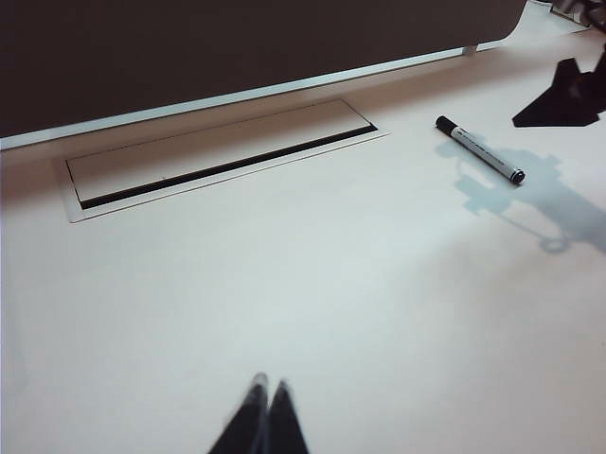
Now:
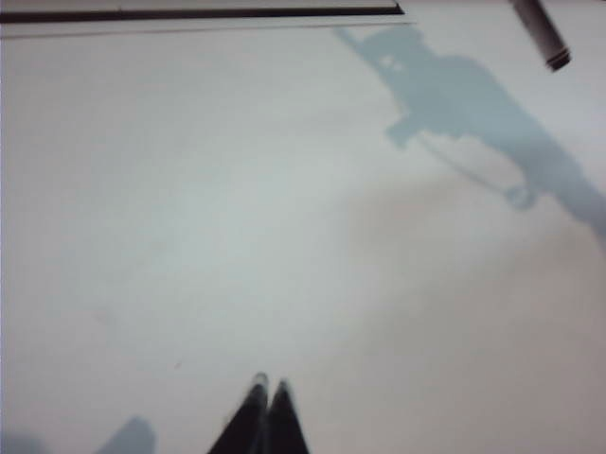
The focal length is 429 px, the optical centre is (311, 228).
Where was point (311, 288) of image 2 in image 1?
[336, 360]
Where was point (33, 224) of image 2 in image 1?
[125, 348]
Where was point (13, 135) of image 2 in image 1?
[102, 286]
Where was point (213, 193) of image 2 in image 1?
[249, 300]
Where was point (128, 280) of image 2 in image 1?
[197, 378]
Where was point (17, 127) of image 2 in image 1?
[104, 280]
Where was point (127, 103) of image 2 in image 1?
[178, 246]
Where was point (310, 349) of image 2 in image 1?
[342, 409]
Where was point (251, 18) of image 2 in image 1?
[259, 161]
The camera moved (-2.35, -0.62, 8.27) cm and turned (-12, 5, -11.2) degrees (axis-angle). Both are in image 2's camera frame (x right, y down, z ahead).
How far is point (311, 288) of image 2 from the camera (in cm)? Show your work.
Same point in image 1: (336, 360)
Lens distortion: small
With the camera's turn undone = (336, 360) rotated by (12, -5, 11.2) degrees = (282, 266)
Parallax in x = 282 - 311 = -29 px
Pixels from centre = 282 - 311 = -29 px
Depth = (focal length · move right - pixels from centre · move ahead) / parallax = (429 · (-2.35) - (-29) · 8.27) / (-29) = (-1008.15 - (-239.83)) / (-29) = -768.32 / (-29) = 26.5 cm
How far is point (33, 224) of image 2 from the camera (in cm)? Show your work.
Same point in image 1: (125, 348)
Lens distortion: small
With the camera's turn undone = (125, 348) rotated by (12, -5, 11.2) degrees = (73, 217)
Parallax in x = 73 - 33 = 40 px
Pixels from centre = 73 - 311 = -238 px
Depth = (focal length · move right - pixels from centre · move ahead) / parallax = (429 · (-2.35) - (-238) · 8.27) / 40 = (-1008.15 - (-1968.26)) / 40 = 960.11 / 40 = 24.0 cm
